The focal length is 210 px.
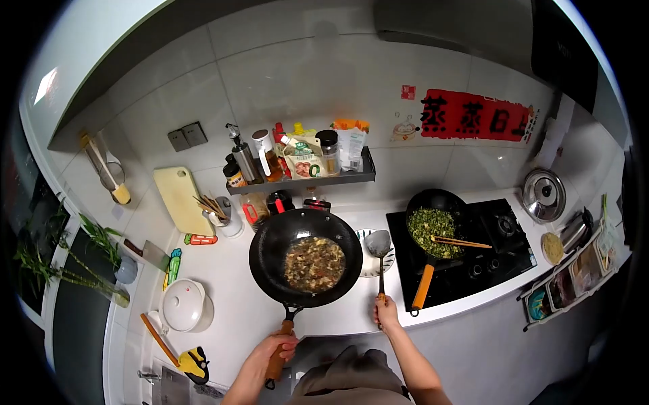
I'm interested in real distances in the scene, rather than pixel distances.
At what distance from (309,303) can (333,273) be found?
0.432 ft

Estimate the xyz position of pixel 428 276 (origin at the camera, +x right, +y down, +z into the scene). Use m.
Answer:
(0.320, 0.227, 0.525)

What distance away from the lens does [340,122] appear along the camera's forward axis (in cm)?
57.8

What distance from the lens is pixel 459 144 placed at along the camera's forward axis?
2.181 ft

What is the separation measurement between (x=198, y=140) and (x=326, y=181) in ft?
1.642

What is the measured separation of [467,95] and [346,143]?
49.3 centimetres

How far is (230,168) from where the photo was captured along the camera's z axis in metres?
0.639

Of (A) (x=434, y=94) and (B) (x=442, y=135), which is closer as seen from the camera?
(A) (x=434, y=94)

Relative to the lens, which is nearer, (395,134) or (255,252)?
(255,252)

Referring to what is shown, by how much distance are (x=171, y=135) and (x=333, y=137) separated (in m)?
0.607

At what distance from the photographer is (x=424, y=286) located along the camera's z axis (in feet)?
1.653

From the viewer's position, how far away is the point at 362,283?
2.340ft

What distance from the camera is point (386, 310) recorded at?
0.488m

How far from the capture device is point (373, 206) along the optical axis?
3.394 ft

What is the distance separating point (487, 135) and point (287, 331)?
98.0cm

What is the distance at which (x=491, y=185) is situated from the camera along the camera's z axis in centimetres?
92.2

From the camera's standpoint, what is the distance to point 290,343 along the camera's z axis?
0.369m

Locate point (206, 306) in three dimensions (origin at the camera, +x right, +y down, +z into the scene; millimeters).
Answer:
(-421, 399, 613)

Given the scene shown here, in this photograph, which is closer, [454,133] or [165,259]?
[454,133]

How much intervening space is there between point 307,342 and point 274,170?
1020mm

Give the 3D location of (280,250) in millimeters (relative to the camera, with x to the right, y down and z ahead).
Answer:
(-122, 160, 625)
